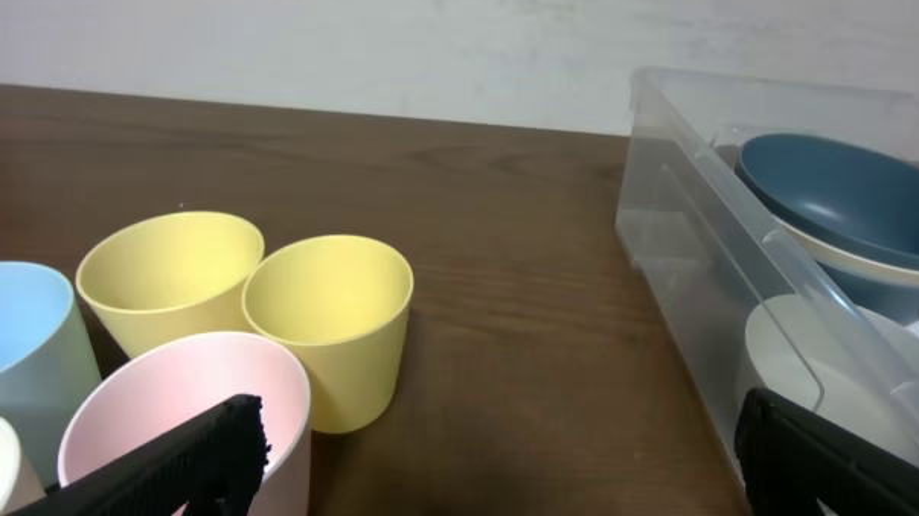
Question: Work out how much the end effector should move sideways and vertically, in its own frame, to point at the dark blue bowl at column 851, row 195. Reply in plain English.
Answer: It's 0.297 meters right and 0.071 meters down.

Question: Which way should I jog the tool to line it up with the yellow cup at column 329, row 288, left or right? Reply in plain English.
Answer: Left, as far as I can tell.

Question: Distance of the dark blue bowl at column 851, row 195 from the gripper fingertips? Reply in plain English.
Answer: 0.436 meters away.

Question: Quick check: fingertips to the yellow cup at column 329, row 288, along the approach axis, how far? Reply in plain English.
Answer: 0.164 meters along the approach axis.

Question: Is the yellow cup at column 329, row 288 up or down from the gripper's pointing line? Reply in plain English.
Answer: It's down in the gripper's frame.

